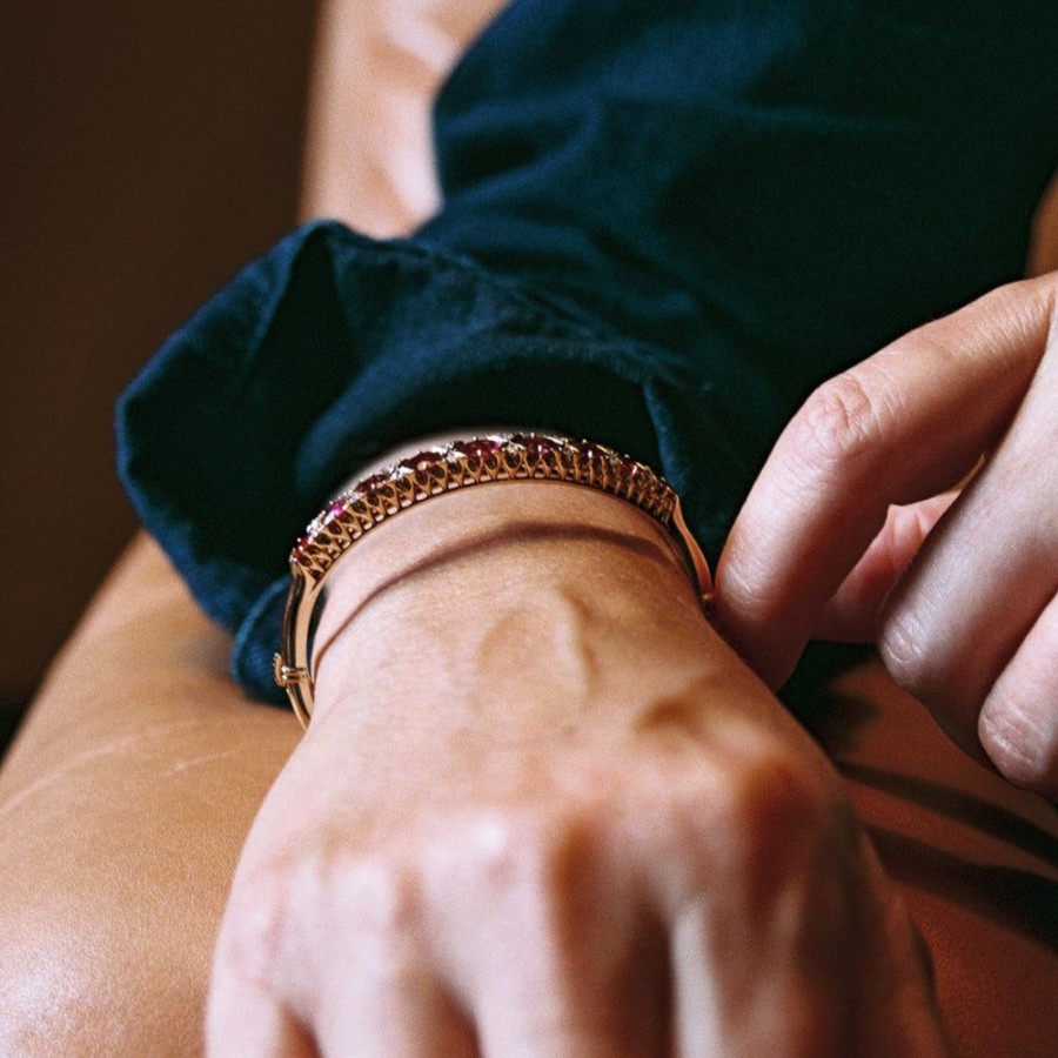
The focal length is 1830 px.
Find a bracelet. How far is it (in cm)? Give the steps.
Pixel: (447, 480)
Opposite edges: (292, 575), (644, 466)
Size in pixels = √((644 − 292)² + (575 − 466)²) = 368 px
Physical size ≈ 5.5 cm
Distance from the camera = focal length × physical size ÷ size in pixels = 1830 × 5.5 ÷ 368 = 27.4 cm
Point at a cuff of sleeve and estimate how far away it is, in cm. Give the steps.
Pixel: (372, 393)
Opposite edges: (122, 444), (691, 365)
Size in pixels = √((691 − 122)² + (444 − 365)²) = 574 px
Physical size ≈ 10.5 cm
Distance from the camera = focal length × physical size ÷ size in pixels = 1830 × 10.5 ÷ 574 = 33.5 cm
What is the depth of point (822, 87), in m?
0.365
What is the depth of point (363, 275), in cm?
33.5
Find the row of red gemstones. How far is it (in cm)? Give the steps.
Pixel: (453, 455)
Opposite edges: (294, 547), (643, 466)
Size in pixels = √((643 − 294)² + (547 − 466)²) = 358 px
Physical size ≈ 5.4 cm
Distance from the camera = focal length × physical size ÷ size in pixels = 1830 × 5.4 ÷ 358 = 27.6 cm
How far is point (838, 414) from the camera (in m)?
0.260
